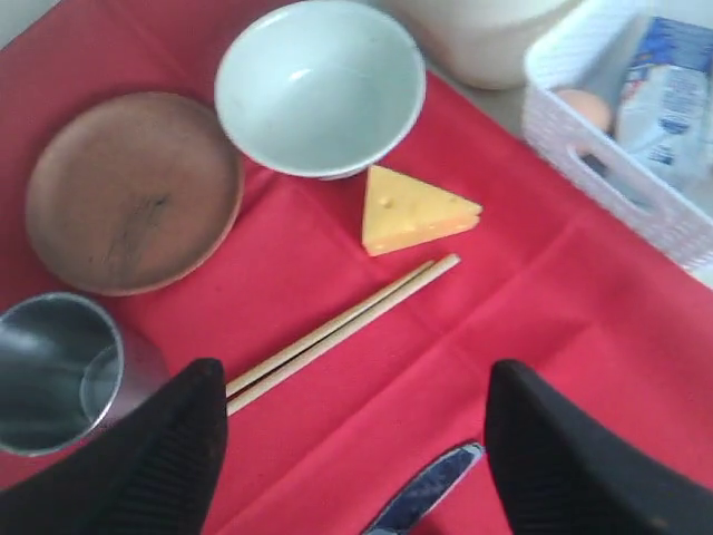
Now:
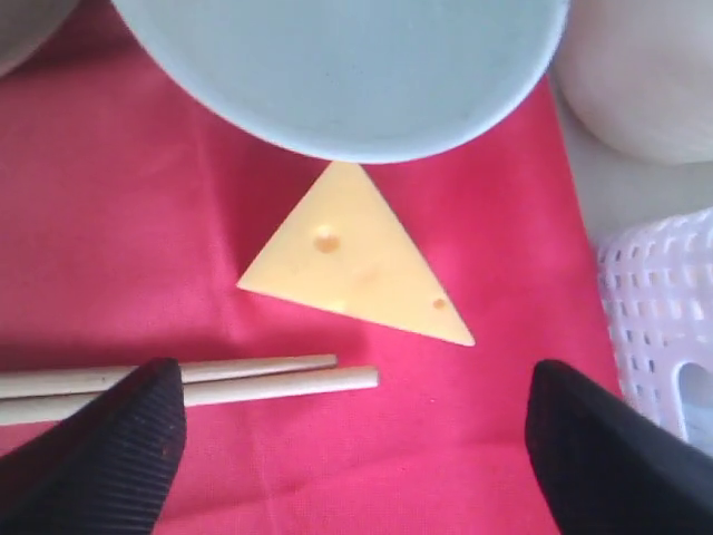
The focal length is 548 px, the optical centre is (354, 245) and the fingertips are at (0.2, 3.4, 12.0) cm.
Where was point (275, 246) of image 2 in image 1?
[366, 219]
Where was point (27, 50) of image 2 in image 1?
[236, 211]
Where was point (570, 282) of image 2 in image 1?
[514, 156]
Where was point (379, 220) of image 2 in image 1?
[403, 181]
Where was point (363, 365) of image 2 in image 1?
[447, 255]
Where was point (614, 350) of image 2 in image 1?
[558, 172]
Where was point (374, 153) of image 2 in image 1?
[379, 149]
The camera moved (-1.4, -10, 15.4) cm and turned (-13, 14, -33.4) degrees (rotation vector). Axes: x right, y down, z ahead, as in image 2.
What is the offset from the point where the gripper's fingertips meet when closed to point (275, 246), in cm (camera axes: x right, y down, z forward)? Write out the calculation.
In image 1: (366, 219)
Lens distortion: small
With the camera's turn undone = (366, 219) rotated by (13, -14, 33.4) degrees = (286, 68)
Disparity in y = 68 - 246 = -178 px
Pixels from centre = 68 - 245 = -177 px
Depth = (focal length * move down - pixels from centre * move ahead) / disparity = (548 * (-10) - (-177) * 15.4) / (-178) = (-5480 - (-2725.8)) / (-178) = -2754.2 / (-178) = 15.5 cm
Right of the camera = (x - centre x) * depth / focal length = (275 - 354) * 15.5 / 548 = -2.2 cm
Down from the camera = (y - centre y) * depth / focal length = (246 - 245) * 15.5 / 548 = 0.0 cm
Offset = (right, down, depth) - fingertips = (-2.2, 0.0, 15.5) - (0.2, 3.4, 12.0) = (-2.4, -3.4, 3.5) cm
Would the fingertips close on that exact spot? no
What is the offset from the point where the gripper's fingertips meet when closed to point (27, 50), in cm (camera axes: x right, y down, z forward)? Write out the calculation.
In image 1: (236, 211)
Lens distortion: small
With the camera's turn undone = (236, 211) rotated by (13, -14, 33.4) degrees = (165, -30)
Disparity in x = 165 - 27 = 138 px
Pixels from centre = 165 - 354 = -189 px
Depth = (focal length * move right - pixels from centre * move ahead) / disparity = (548 * (-1.4) - (-189) * 15.4) / 138 = (-767.2 - (-2910.6)) / 138 = 2143.4 / 138 = 15.5 cm
Right of the camera = (x - centre x) * depth / focal length = (27 - 354) * 15.5 / 548 = -9.2 cm
Down from the camera = (y - centre y) * depth / focal length = (50 - 245) * 15.5 / 548 = -5.5 cm
Offset = (right, down, depth) - fingertips = (-9.2, -5.5, 15.5) - (0.2, 3.4, 12.0) = (-9.4, -8.9, 3.5) cm
Would the fingertips close on that exact spot? no
